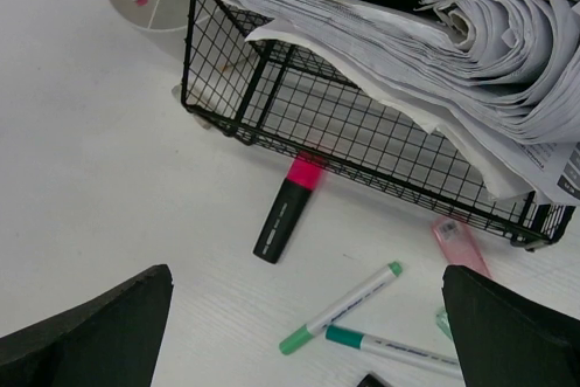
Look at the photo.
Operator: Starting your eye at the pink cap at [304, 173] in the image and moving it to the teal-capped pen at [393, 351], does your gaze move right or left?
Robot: right
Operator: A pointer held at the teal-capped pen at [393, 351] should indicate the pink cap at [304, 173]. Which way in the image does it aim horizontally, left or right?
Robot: left
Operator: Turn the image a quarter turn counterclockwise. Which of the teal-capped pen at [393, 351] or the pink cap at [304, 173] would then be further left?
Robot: the pink cap
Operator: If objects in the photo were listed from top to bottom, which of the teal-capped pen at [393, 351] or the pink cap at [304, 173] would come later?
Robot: the teal-capped pen
